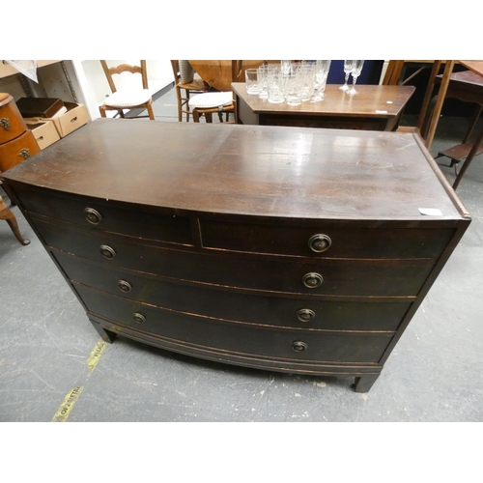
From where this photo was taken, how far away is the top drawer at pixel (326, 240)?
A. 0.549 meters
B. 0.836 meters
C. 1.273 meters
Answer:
B
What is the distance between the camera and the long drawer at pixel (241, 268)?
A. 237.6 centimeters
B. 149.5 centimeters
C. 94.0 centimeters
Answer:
C
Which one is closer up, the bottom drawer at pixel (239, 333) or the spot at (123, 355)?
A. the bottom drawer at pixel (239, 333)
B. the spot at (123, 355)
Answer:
A
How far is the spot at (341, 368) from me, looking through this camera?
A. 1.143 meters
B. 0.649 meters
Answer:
A
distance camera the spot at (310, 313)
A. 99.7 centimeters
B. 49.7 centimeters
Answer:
A
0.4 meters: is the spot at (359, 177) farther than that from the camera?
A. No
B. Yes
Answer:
B
